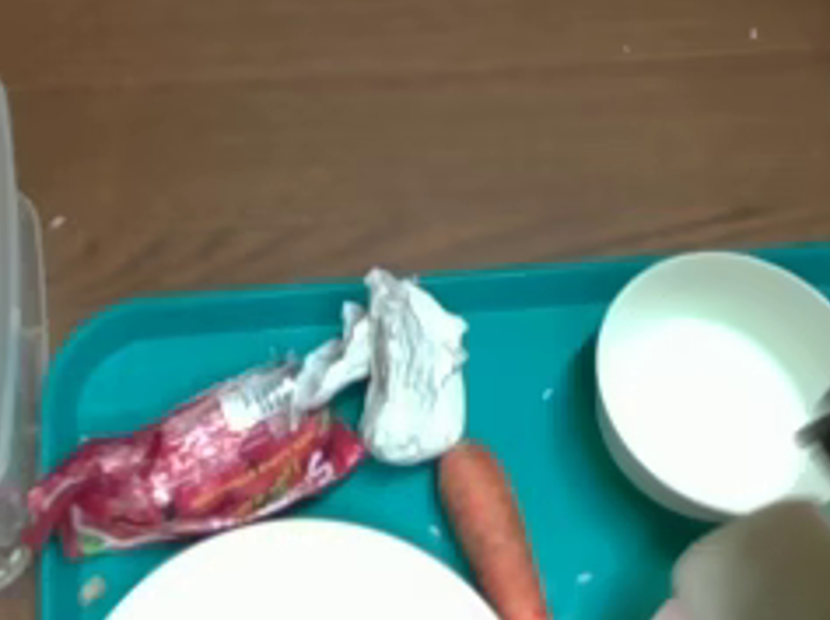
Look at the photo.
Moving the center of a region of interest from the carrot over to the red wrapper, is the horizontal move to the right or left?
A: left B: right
A: left
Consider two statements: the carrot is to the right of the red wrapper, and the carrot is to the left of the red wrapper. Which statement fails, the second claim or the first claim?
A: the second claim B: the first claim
A: the second claim
